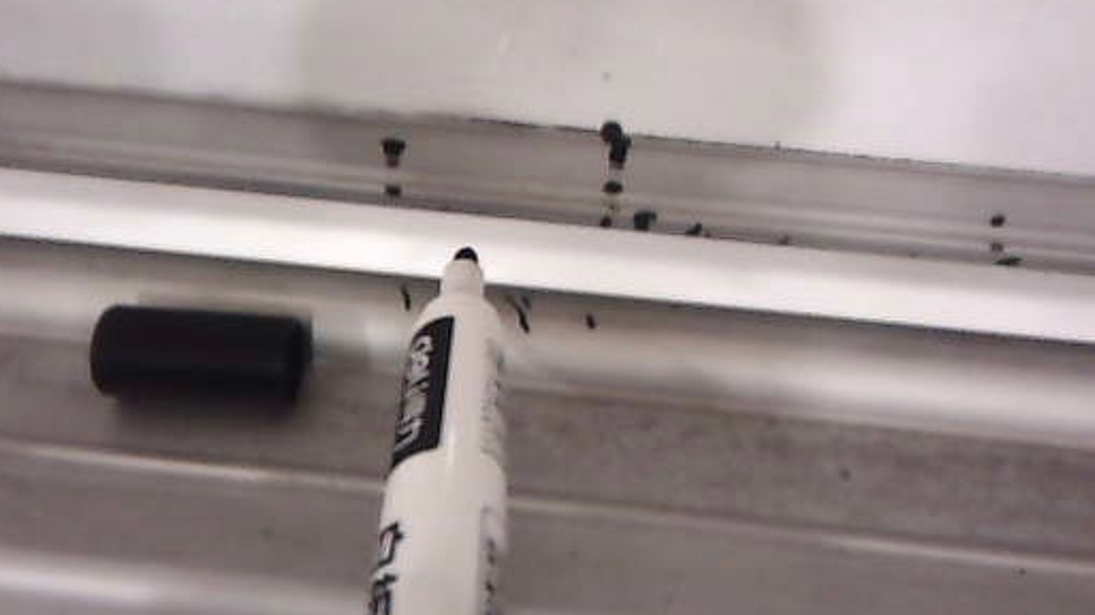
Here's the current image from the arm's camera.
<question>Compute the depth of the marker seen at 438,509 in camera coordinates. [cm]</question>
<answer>10.9 cm.</answer>
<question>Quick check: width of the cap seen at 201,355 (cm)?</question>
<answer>1.4 cm.</answer>
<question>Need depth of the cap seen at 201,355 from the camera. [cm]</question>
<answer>15.9 cm.</answer>
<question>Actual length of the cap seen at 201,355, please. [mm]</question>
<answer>35 mm.</answer>
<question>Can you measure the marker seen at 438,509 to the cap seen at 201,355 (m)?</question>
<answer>0.066 m.</answer>
